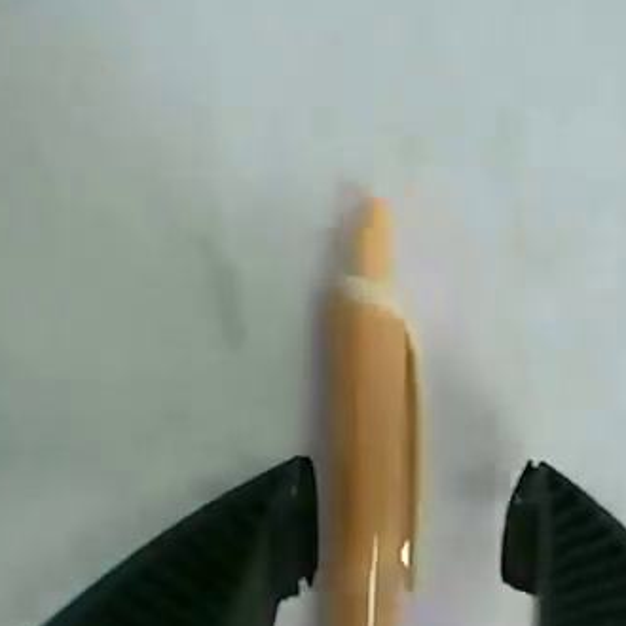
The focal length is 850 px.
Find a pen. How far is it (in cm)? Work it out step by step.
Position in the image: (367, 444)
Endpoints: (321, 500), (420, 502)
Size in the image = √((420 − 321)² + (502 − 500)²) = 99 px
True size ≈ 1.6 cm
Distance from the camera = focal length × true size ÷ size in the image = 850 × 1.6 ÷ 99 = 13.7 cm
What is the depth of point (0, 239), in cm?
13.5
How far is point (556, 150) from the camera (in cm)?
13.2
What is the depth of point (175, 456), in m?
0.139
